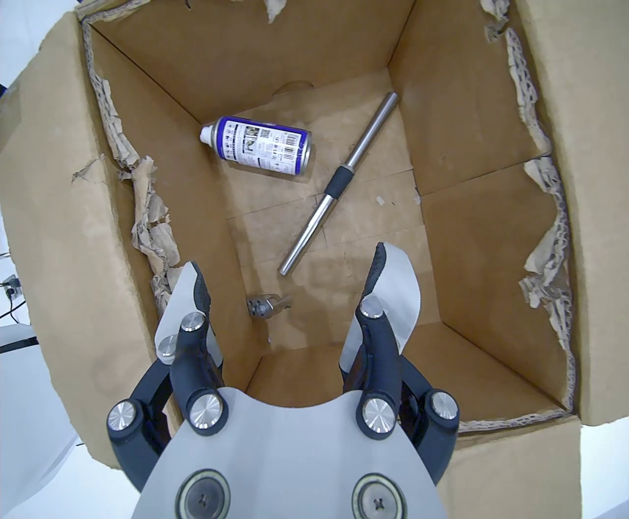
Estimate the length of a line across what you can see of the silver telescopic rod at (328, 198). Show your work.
True size: about 23.3 cm
Endpoints: (281, 274), (394, 93)
Size in the image = sqrt((394 - 281)^2 + (274 - 93)^2) = 213 px
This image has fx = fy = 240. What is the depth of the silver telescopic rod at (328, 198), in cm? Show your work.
Distance = focal length * true size / size in the image = 240 * 23.3 / 213 = 26.3 cm
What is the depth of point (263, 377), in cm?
25.0
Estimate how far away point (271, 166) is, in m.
0.235
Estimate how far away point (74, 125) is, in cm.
12.8
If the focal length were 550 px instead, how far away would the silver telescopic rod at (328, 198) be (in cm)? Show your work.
Distance = focal length * true size / size in the image = 550 * 23.3 / 213 = 60.2 cm
